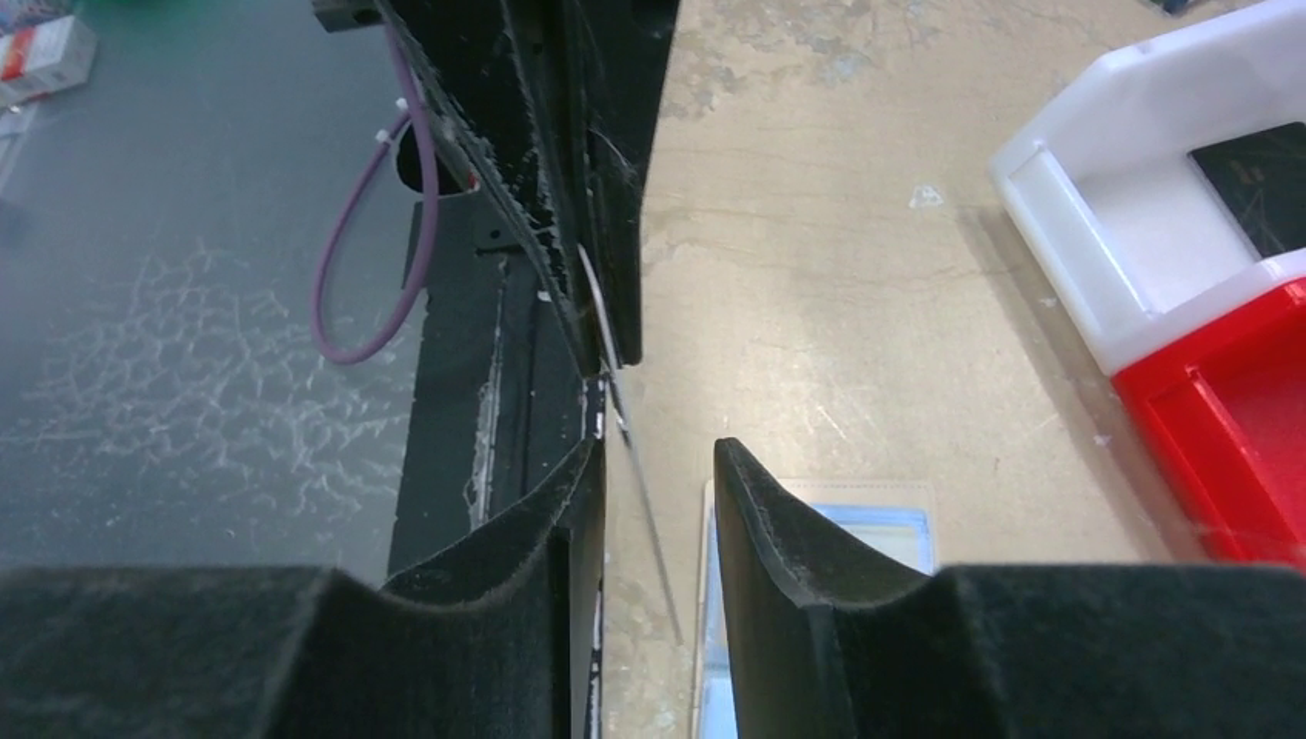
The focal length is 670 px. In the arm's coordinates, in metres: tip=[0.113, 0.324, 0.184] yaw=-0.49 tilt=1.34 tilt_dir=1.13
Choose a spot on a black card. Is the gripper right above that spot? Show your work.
Black card: pixel (1254, 165)
Spot straight below the gripper: (741, 574)
Offset right in the picture ≈ 0.263 m
Offset up in the picture ≈ 0.183 m
Picture right, in the arm's axes = (cos(yaw), sin(yaw)) = (cos(-0.49), sin(-0.49)) = (0.882, -0.471)
Picture up, in the arm's axes = (-sin(yaw), cos(yaw)) = (0.471, 0.882)
Move = offset right × picture right + offset up × picture up = 0.263 × (0.882, -0.471) + 0.183 × (0.471, 0.882) = (0.318, 0.038) m
Target = tip + move = (0.113, 0.324) + (0.318, 0.038) = (0.431, 0.362) m
Length of the move = √(0.318² + 0.038²) = 0.320 m
Lined up (within 0.02 m)? 0.320 ≥ 0.02, so no
